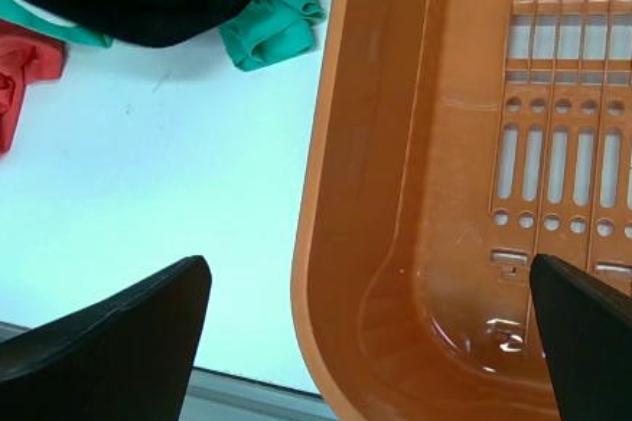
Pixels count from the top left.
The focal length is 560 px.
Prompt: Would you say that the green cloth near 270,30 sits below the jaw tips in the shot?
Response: No.

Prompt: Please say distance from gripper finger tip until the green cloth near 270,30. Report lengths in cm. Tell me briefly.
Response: The separation between the fingertips and the green cloth near 270,30 measures 34.3 centimetres.

